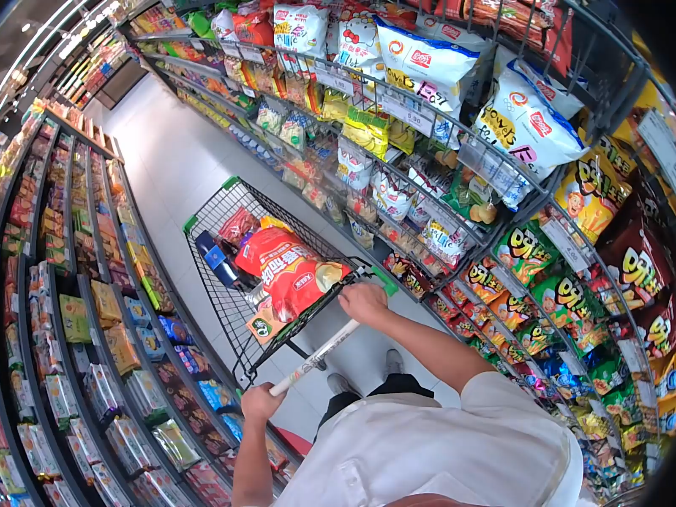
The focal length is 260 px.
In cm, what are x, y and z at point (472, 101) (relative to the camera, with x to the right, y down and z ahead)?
(28.9, -31.8, 42.3)

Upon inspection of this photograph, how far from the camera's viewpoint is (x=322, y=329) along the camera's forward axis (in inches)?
54.00

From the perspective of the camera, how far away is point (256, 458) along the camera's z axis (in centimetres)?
39.7

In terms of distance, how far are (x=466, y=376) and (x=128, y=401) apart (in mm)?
1205

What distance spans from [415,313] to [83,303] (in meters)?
1.82

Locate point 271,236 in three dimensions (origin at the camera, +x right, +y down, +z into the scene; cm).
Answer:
(-24.9, -6.6, 95.4)

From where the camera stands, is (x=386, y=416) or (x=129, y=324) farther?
(x=129, y=324)

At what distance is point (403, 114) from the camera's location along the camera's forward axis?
387 mm

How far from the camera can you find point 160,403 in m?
0.84

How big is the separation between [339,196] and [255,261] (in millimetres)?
626

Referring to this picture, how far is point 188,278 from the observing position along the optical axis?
1790mm

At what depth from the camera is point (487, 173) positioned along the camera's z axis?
349 millimetres

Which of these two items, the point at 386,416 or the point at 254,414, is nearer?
the point at 386,416

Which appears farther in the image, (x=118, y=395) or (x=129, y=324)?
(x=129, y=324)

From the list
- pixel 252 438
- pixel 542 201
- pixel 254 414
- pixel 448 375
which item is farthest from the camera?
pixel 254 414

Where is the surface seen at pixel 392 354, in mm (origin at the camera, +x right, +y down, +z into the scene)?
(308, 554, 1344)

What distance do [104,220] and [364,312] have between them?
2213 mm

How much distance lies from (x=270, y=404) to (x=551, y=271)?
0.78m

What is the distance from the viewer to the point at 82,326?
0.74 m

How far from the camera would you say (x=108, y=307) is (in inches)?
37.96

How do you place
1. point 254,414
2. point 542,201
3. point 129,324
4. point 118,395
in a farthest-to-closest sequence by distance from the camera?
point 129,324, point 118,395, point 254,414, point 542,201

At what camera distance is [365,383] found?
1.34 metres

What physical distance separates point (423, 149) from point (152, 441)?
1458mm
